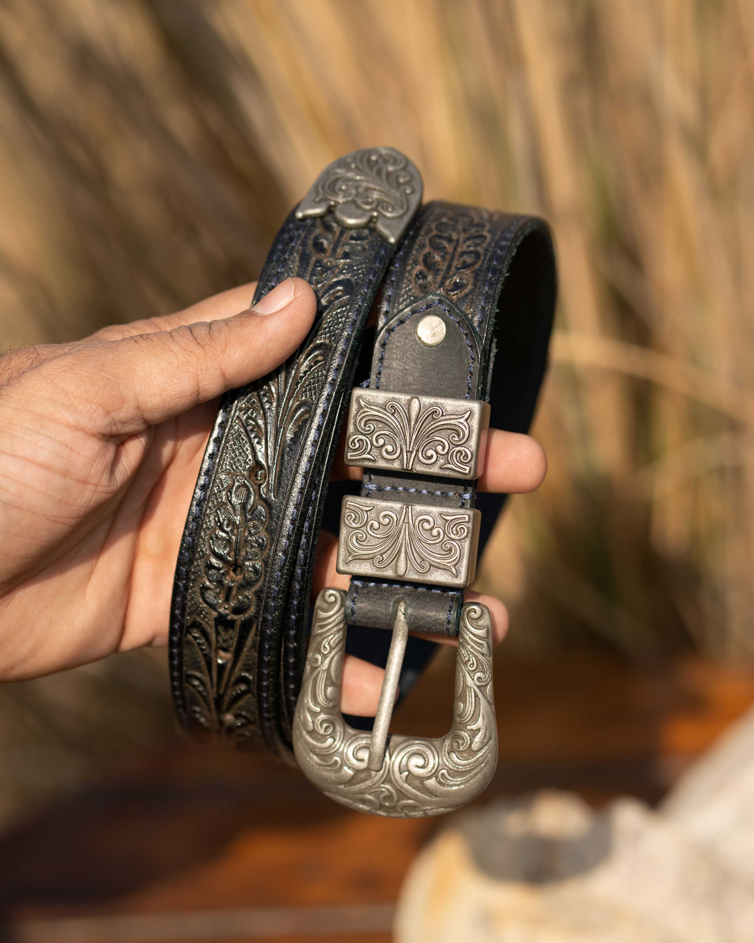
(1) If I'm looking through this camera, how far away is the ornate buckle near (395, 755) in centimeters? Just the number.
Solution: 31.6
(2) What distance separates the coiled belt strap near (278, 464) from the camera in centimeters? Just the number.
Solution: 33.0
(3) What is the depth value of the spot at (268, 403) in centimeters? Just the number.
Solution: 33.4
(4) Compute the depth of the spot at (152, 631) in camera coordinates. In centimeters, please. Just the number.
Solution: 39.7
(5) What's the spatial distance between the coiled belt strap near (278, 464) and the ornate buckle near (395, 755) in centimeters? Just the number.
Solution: 9.1
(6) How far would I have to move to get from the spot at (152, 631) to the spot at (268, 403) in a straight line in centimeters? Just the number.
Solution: 11.1
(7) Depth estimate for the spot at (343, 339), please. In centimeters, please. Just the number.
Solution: 33.0
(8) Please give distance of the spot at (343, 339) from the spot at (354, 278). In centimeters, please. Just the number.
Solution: 2.1
